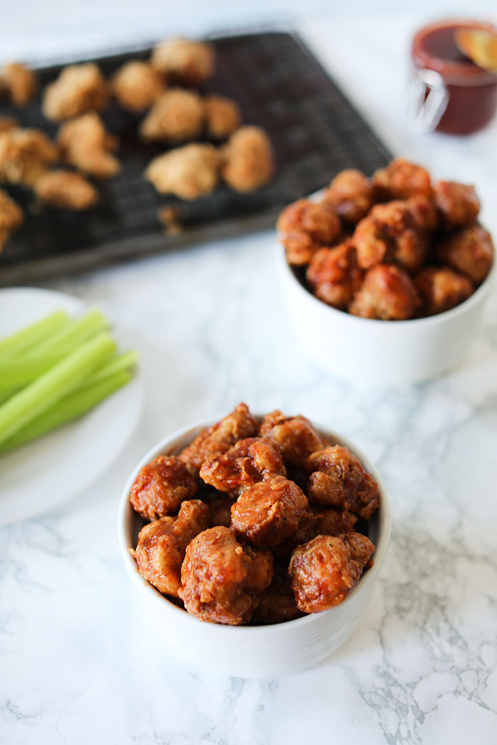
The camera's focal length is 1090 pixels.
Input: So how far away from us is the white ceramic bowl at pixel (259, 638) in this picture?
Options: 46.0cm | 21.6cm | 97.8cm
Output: 46.0cm
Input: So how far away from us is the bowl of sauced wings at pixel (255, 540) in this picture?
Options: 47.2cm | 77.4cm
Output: 47.2cm
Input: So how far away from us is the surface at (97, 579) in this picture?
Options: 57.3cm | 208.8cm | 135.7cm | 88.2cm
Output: 57.3cm
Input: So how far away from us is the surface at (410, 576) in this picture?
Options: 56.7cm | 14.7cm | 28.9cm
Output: 56.7cm
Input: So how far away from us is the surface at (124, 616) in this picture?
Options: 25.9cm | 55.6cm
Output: 55.6cm
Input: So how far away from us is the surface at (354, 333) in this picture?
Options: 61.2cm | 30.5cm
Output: 61.2cm
